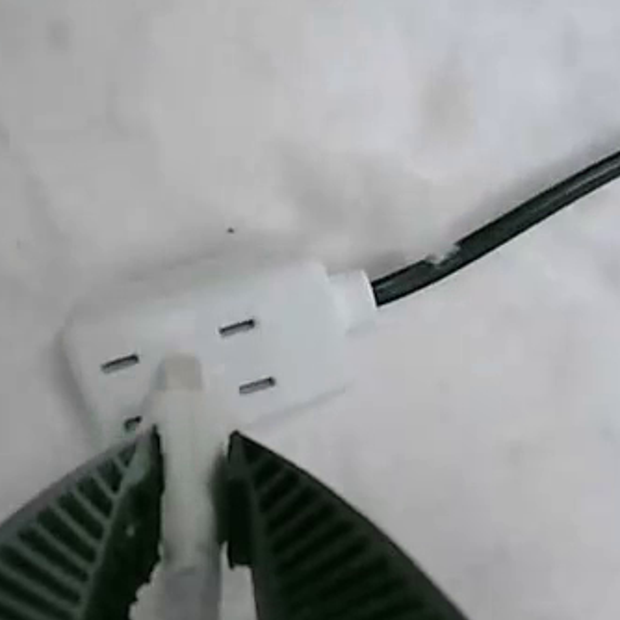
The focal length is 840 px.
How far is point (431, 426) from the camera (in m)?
0.17
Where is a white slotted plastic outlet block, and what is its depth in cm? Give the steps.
Location: (264, 327)
Edges: (78, 387), (371, 299)
Size in pixels = sqrt((371 - 78)**2 + (387 - 299)**2) = 306 px
Actual size ~ 5.8 cm
Depth = focal length * actual size / size in pixels = 840 * 5.8 / 306 = 15.9 cm
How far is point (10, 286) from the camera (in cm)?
15.9
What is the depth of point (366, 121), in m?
0.14
